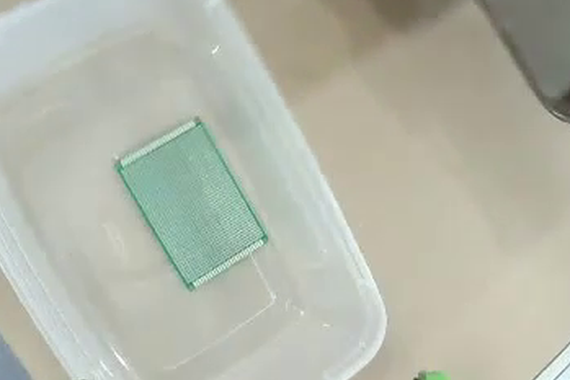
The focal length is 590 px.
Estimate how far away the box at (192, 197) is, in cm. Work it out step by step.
True size ~ 21.2 cm
Opposite edges: (16, 293), (302, 138)
Size in the image = sqrt((302 - 16)**2 + (293 - 138)**2) = 325 px
Depth = focal length * true size / size in the image = 590 * 21.2 / 325 = 38.5 cm
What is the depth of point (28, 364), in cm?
43.7
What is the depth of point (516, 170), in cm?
57.2
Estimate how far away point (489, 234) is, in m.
0.561
